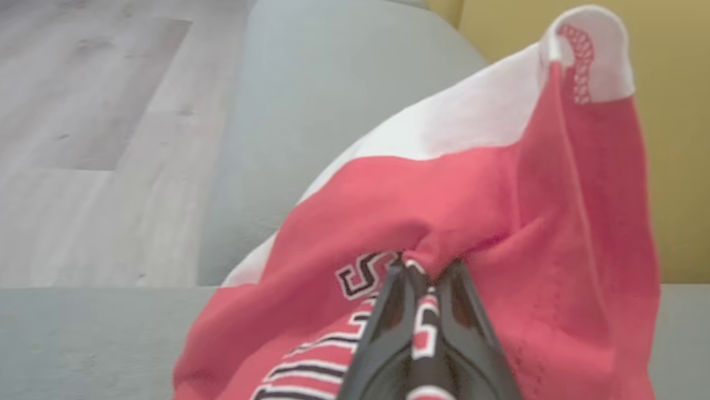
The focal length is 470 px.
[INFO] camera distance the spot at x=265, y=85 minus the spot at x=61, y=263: -0.118 m.
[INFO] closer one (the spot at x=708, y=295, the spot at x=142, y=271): The spot at x=708, y=295.
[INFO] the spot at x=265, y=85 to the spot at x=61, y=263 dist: 0.485 m.
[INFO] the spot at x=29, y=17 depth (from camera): 1.886 m.
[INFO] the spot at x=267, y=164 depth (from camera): 0.566 m.
